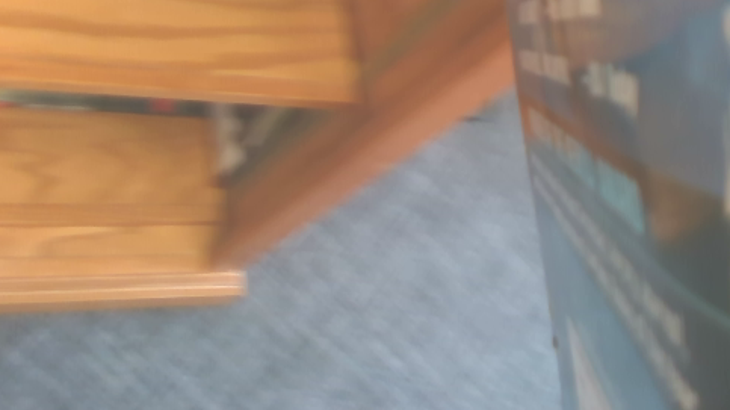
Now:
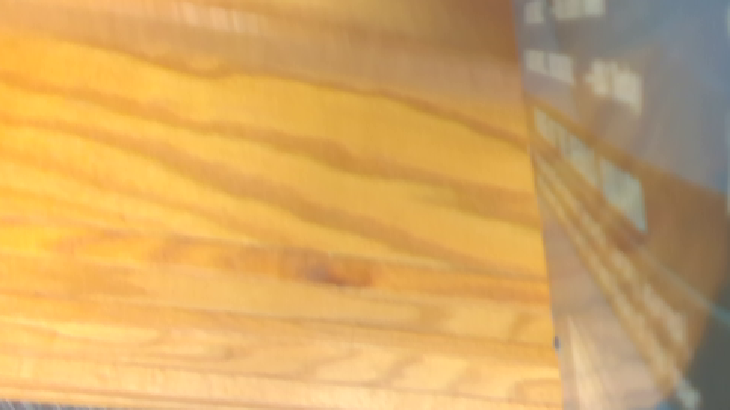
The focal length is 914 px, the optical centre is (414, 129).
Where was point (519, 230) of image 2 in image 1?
out of view
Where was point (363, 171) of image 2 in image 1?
out of view
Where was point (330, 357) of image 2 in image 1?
out of view
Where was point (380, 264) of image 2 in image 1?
out of view
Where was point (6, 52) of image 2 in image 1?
out of view
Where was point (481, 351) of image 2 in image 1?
[4, 219]
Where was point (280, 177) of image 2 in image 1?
out of view
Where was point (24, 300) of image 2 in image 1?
out of view
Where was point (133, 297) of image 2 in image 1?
out of view
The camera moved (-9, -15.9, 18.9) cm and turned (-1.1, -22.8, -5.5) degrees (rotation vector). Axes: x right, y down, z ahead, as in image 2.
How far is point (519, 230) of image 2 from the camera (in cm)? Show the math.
In image 1: out of view, so can't triangulate
Depth ≈ 49.8 cm
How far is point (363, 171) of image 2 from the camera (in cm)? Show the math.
In image 1: out of view, so can't triangulate
Depth ≈ 49.2 cm
